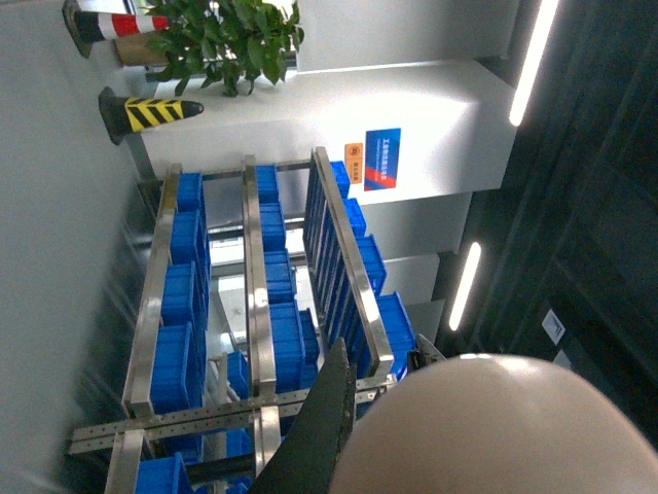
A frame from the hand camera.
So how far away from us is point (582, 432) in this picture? Maybe 2.4 inches.
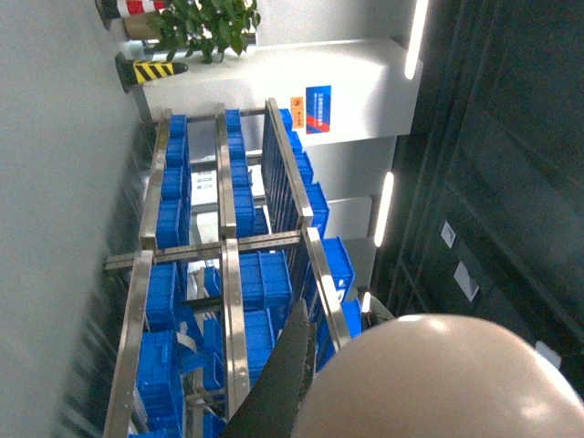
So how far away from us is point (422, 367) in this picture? Maybe 3.0 inches.
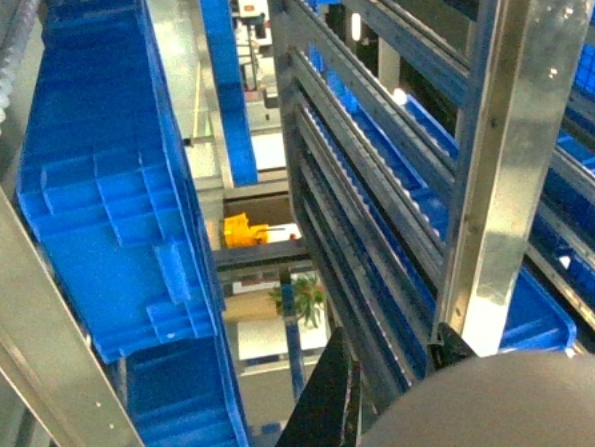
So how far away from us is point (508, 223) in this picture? Maybe 24.0 inches.
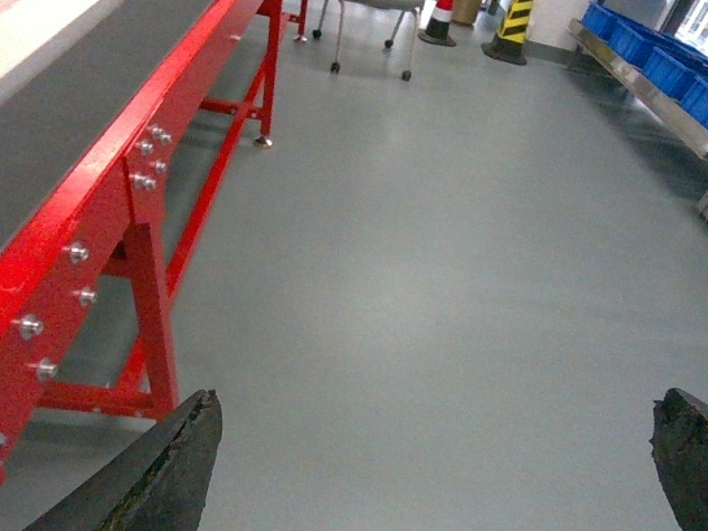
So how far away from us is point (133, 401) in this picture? Maybe 42.1 inches.
